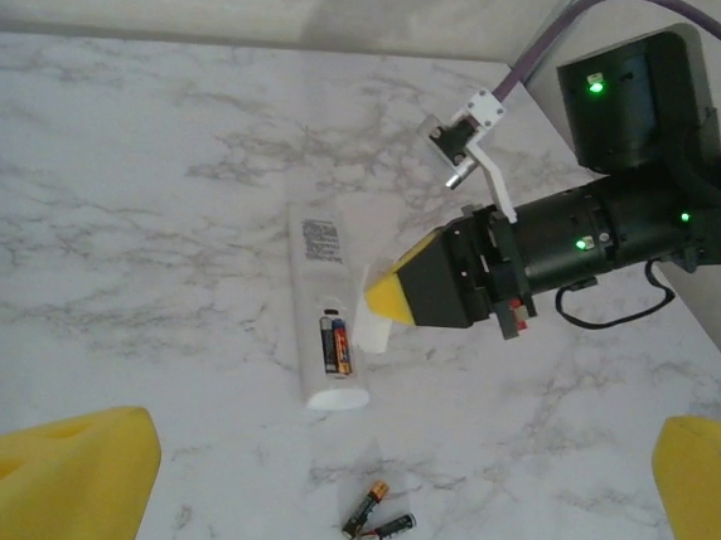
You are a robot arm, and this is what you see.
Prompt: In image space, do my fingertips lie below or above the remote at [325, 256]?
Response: Below

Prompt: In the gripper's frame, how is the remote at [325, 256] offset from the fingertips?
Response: Left: 70 mm, down: 111 mm and forward: 304 mm

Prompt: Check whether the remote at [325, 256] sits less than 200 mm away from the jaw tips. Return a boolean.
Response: False

